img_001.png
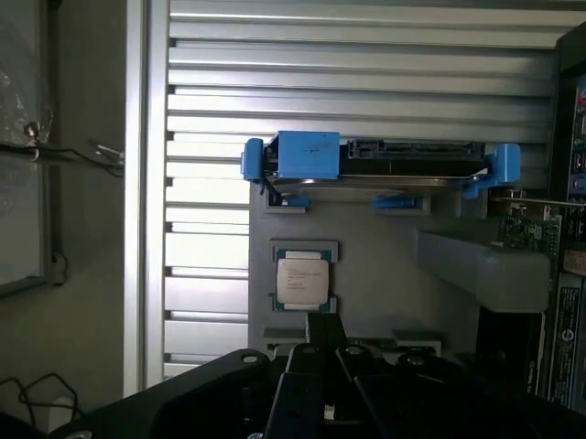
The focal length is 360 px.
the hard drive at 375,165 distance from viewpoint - 15.8 cm
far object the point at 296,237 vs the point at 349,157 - the point at 296,237
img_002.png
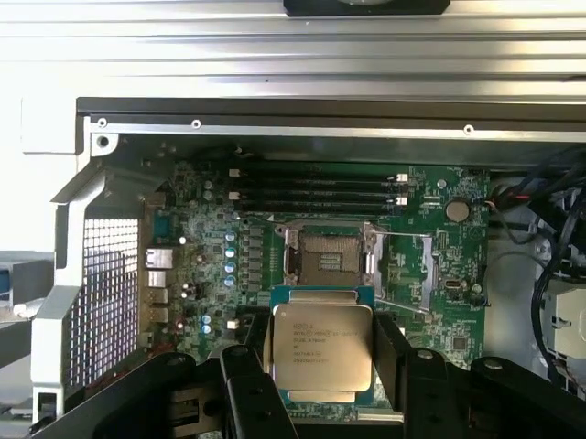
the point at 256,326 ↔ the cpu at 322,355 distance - 2.8 cm
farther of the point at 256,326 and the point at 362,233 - the point at 362,233
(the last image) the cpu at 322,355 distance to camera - 13.5 cm
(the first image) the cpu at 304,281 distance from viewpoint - 29.8 cm
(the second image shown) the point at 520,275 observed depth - 33.6 cm
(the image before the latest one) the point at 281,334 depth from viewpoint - 29.9 cm
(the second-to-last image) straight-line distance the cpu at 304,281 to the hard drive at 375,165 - 16.0 cm
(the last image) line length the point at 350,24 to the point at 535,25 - 17.3 cm
